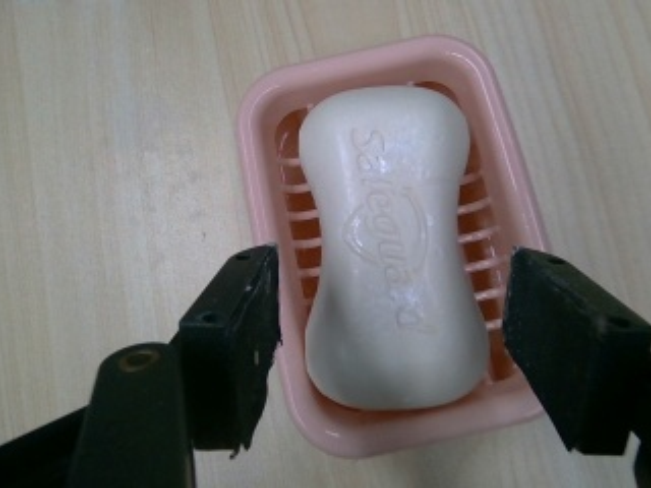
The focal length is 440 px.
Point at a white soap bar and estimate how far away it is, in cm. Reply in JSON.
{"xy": [397, 249], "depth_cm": 11.5}
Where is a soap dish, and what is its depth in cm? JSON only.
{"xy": [267, 112], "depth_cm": 14.0}
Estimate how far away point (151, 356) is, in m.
0.066
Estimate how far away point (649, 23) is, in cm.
17.5
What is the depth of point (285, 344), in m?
0.129
